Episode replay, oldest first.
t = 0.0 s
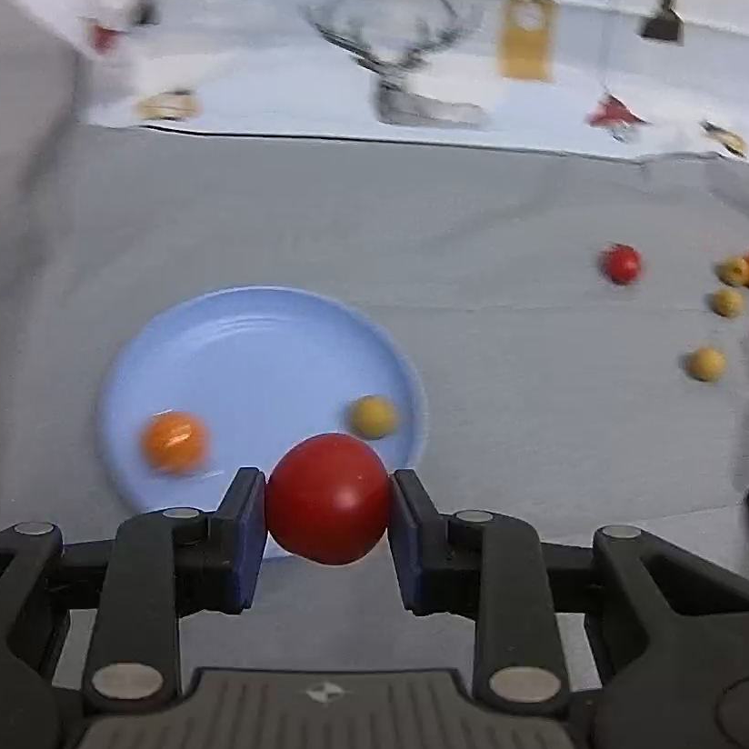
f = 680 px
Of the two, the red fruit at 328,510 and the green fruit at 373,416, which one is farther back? The green fruit.
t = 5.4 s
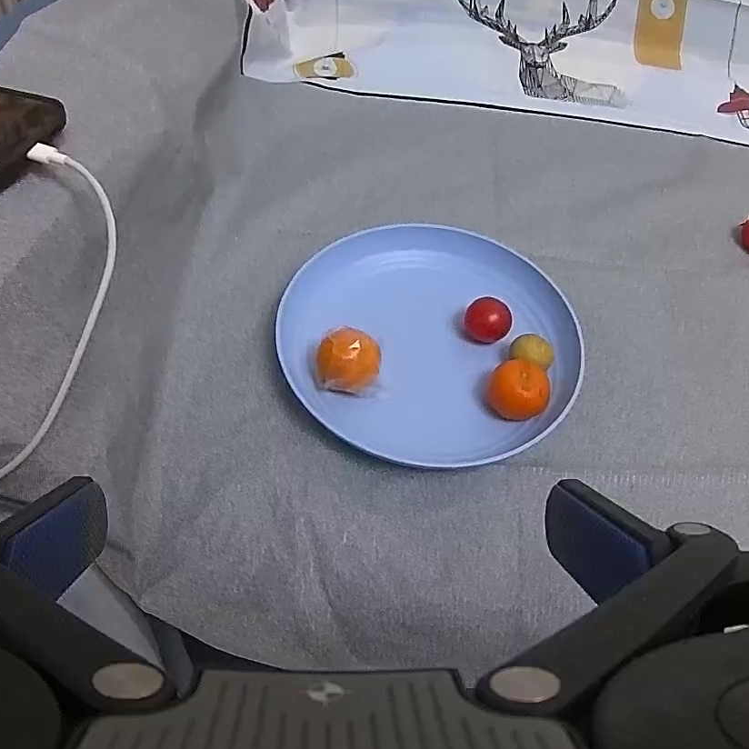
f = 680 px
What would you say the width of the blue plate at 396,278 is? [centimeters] 19.6 centimeters.
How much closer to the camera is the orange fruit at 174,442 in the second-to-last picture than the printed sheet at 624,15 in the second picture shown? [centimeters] 28.8 centimeters.
